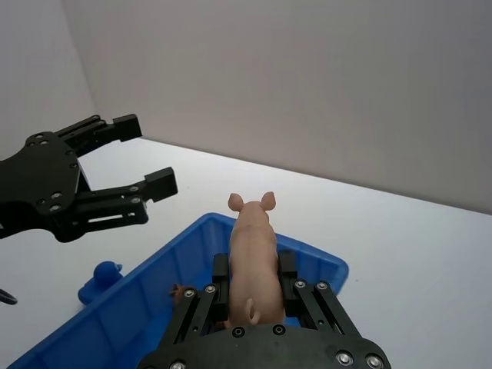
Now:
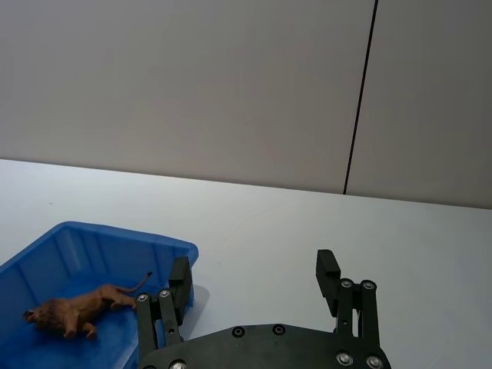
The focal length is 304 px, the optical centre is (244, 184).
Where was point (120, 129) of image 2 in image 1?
[254, 121]
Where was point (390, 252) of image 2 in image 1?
out of view
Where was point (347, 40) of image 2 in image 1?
out of view
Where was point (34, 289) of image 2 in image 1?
[181, 272]
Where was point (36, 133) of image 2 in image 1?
[178, 119]
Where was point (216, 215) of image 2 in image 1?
[350, 224]
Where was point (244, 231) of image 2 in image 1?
[384, 248]
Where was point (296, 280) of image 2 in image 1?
[456, 324]
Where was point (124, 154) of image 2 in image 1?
[254, 145]
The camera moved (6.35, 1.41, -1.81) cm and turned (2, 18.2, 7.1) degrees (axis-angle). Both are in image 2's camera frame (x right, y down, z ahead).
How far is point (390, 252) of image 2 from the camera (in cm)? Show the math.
Same point in image 1: out of view, so can't triangulate
Depth by eye ≈ 41.9 cm
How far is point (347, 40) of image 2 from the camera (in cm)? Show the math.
Same point in image 1: out of view, so can't triangulate
Depth by eye ≈ 43.8 cm
